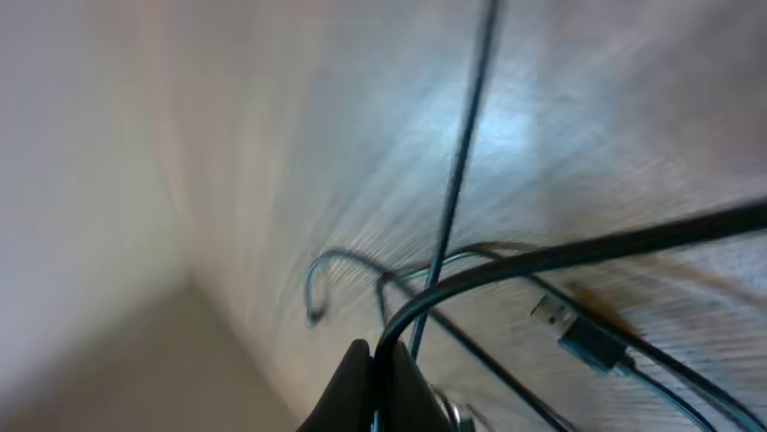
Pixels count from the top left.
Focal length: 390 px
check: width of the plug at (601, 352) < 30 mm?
yes

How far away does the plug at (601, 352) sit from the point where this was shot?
13 cm

